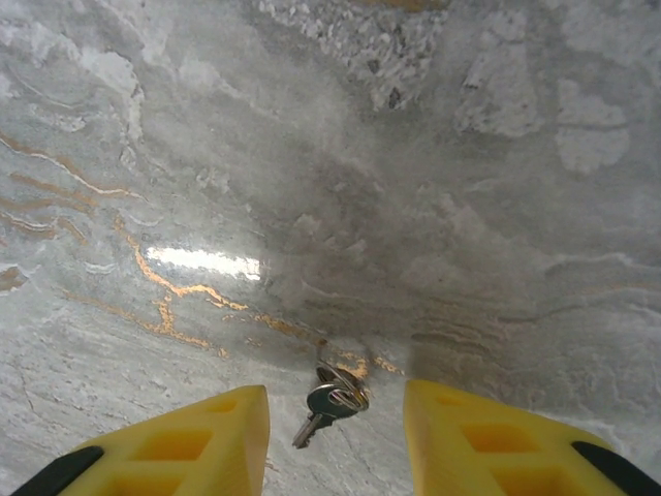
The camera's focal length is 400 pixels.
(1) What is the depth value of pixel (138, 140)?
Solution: Pixel (138, 140) has a depth from the camera of 0.086 m.
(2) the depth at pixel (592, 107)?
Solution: Pixel (592, 107) is at a depth of 0.068 m.
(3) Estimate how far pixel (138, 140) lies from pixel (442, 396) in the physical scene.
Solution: The straight-line distance between pixel (442, 396) and pixel (138, 140) is 0.083 m.
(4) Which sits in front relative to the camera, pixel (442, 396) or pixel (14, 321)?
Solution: From the camera's viewpoint, the closer of pixel (442, 396) and pixel (14, 321) is pixel (442, 396).
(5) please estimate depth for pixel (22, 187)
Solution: Measured from the camera, pixel (22, 187) is 0.097 m away.
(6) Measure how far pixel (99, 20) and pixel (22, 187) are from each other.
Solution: Going straight from pixel (99, 20) to pixel (22, 187) covers 0.047 m.
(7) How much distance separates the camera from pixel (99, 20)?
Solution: Looking through the camera, pixel (99, 20) is about 0.078 m away.
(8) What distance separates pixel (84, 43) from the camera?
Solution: Relative to the camera, pixel (84, 43) sits at a depth of 0.080 m.
